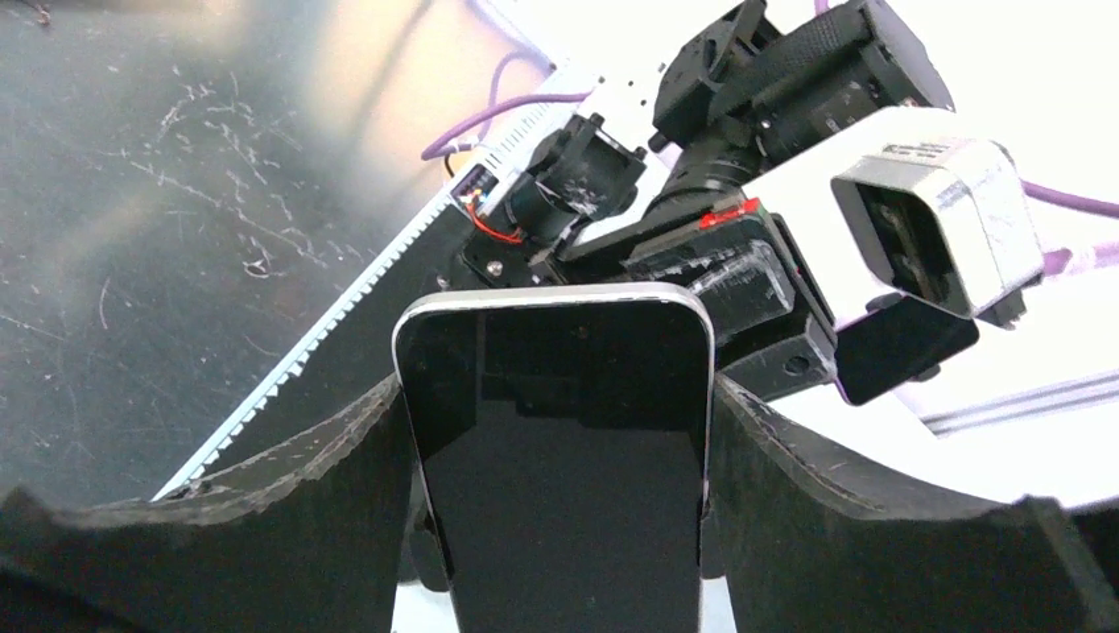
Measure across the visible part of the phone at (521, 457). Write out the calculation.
Actual span ≈ 6.8 cm
Edges: (418, 457), (706, 457)
Span in the image = 706 − 418 = 288 px
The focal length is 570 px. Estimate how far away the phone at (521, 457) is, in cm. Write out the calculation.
Depth = focal length × actual span / span in the image = 570 × 6.8 / 288 = 13.5 cm
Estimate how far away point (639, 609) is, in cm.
15.8
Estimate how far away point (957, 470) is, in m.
0.890
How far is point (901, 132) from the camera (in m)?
0.164
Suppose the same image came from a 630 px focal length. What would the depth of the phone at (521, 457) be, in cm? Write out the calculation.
Depth = focal length × actual span / span in the image = 630 × 6.8 / 288 = 14.9 cm
